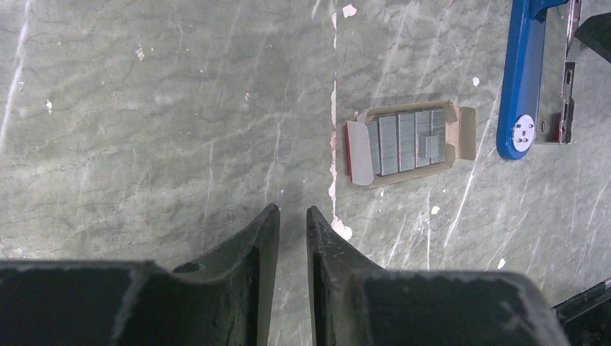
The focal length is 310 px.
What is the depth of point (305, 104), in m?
0.162
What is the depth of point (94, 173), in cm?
12.5
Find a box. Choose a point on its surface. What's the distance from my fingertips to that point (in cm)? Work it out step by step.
Where the fingertips would meet: pixel (291, 211), depth ≈ 14.9 cm
Box: pixel (461, 125), depth ≈ 20.1 cm
Ahead = object depth - fingertip depth = 20.1 - 14.9 = 5.2 cm
Right of the fingertips ≈ 10.8 cm
Down from the fingertips ≈ -4.9 cm
Straight-line distance = √(ahead² + right² + down²) = √(5.2² + 10.8² + (-4.9)²) = 12.9 cm
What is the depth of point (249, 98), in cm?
14.8
